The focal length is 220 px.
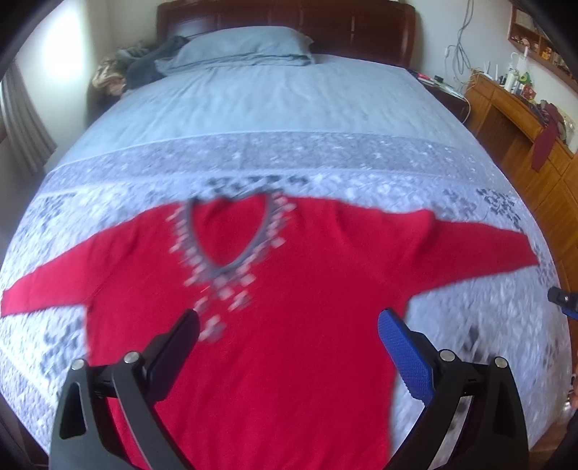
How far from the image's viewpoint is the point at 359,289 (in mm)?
259

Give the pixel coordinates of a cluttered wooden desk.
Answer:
(516, 105)

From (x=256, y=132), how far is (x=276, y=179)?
174 millimetres

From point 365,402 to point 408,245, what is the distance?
0.211 m

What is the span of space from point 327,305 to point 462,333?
0.206 m

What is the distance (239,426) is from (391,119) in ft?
2.395

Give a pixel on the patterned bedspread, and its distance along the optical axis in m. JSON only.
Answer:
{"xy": [469, 325], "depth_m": 0.225}

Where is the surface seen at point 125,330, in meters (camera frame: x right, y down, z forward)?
(-0.213, 0.110, 0.219)

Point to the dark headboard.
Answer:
(289, 14)

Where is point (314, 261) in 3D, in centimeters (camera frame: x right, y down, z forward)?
(3.5, 1.9, 28.5)

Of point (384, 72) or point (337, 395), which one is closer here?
point (337, 395)

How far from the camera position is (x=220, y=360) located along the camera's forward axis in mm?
213

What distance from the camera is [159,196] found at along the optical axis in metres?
0.358

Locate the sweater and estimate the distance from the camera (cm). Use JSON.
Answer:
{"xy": [289, 289], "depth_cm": 26.5}

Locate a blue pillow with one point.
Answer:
[245,47]

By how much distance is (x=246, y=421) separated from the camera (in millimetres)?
173

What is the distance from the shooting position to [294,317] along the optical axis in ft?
0.803

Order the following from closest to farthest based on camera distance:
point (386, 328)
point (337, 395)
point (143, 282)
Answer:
point (386, 328), point (337, 395), point (143, 282)

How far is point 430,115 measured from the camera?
1.872ft

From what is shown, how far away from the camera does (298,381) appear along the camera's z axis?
20.2 cm

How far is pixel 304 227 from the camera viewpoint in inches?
12.35

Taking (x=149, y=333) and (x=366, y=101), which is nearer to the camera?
(x=149, y=333)
